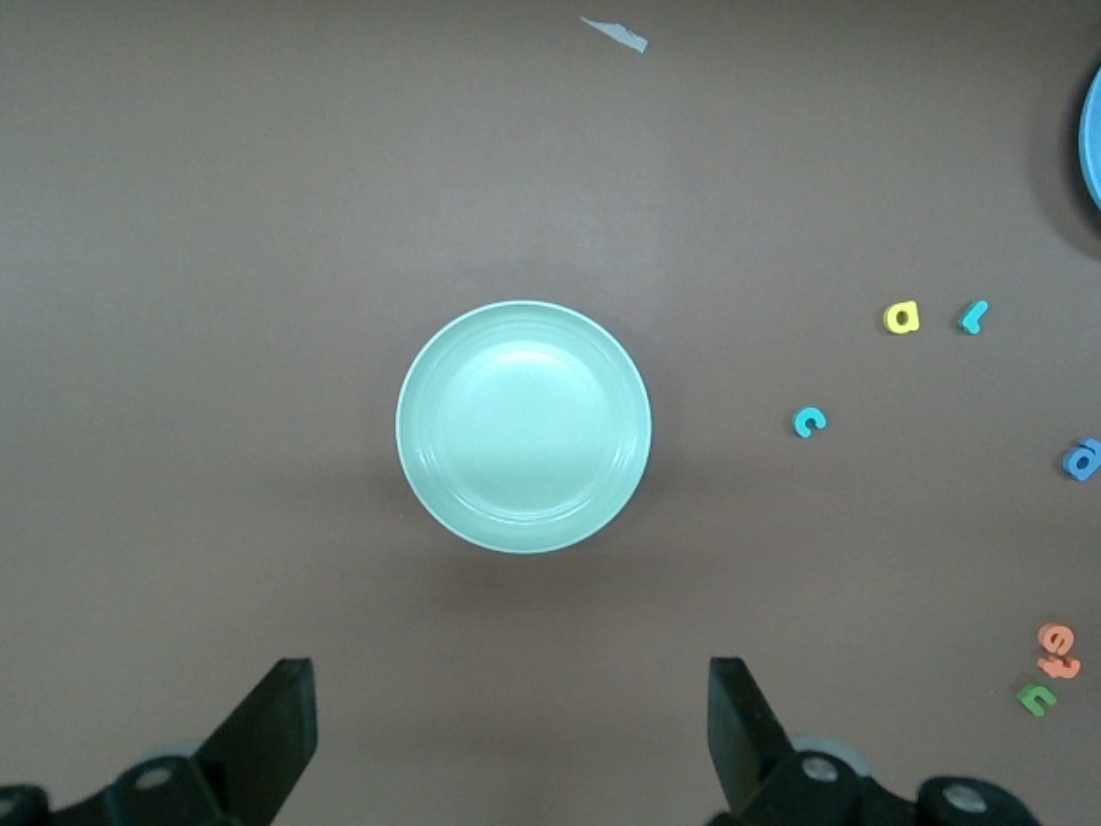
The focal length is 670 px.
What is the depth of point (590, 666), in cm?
56.5
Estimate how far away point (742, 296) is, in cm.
53.4
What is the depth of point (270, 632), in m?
0.558
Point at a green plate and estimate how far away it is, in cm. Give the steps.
Location: (522, 403)
Edges: (396, 427), (651, 427)
Apparent size = 651 - 396 = 255 px
Real size ≈ 19.7 cm
Depth = focal length · real size / apparent size = 670 · 19.7 / 255 = 51.8 cm
